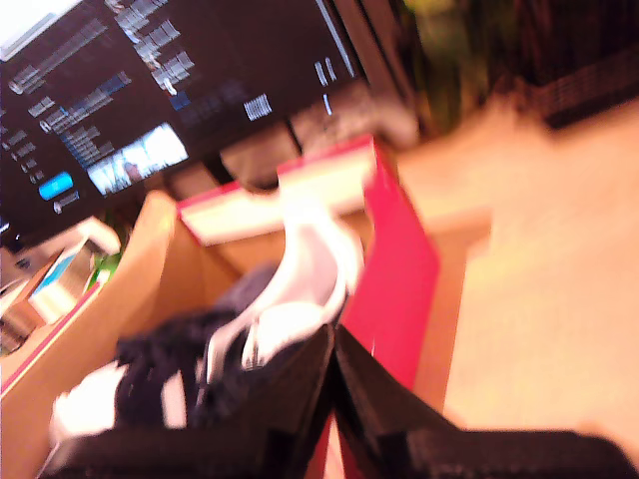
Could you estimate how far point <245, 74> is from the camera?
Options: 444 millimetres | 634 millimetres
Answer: 444 millimetres
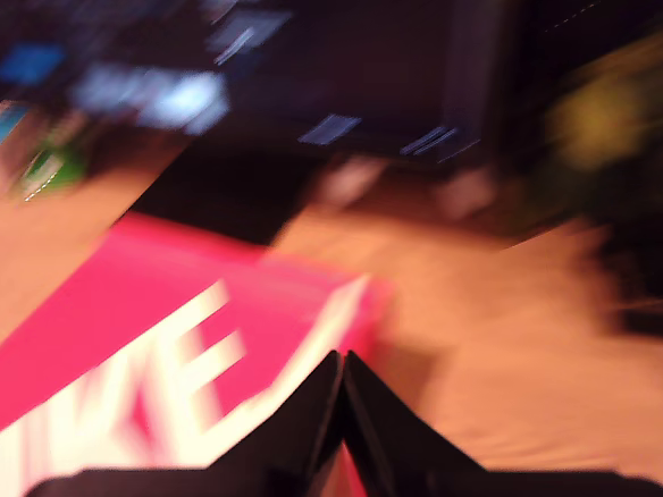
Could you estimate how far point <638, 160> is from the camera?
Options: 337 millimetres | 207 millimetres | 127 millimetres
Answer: 337 millimetres
